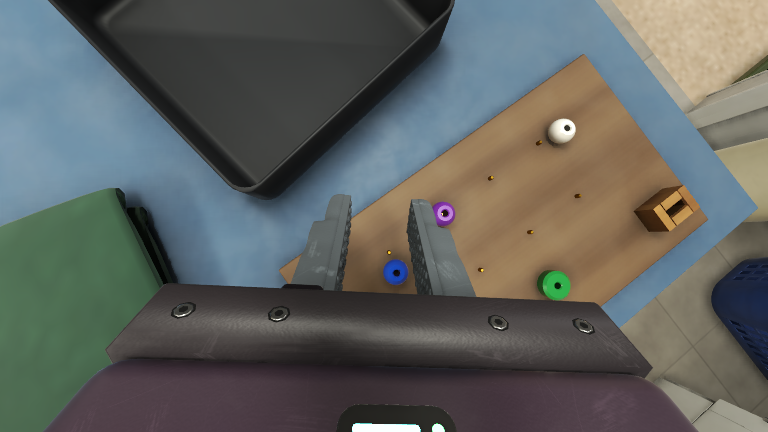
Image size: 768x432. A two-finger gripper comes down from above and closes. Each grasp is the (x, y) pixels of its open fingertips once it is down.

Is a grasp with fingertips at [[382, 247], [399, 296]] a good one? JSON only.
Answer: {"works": true}

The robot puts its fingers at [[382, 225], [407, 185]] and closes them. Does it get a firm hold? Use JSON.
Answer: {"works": false, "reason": "misses"}

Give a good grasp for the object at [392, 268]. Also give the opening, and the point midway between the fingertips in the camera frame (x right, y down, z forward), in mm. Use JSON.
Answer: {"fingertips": [[370, 272], [418, 268]], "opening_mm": 39, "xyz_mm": [9, 43, 243]}

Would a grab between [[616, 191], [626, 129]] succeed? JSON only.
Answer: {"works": false, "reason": "misses"}

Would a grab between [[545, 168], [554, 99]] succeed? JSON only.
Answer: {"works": true}

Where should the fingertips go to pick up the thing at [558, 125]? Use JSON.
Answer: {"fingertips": [[542, 113], [567, 155]]}

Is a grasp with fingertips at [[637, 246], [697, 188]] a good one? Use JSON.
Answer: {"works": true}

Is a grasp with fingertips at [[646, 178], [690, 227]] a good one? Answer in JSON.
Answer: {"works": true}

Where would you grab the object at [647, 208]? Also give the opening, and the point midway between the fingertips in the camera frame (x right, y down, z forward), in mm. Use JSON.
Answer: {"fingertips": [[644, 187], [677, 231]], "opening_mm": 45, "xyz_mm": [232, -5, 255]}

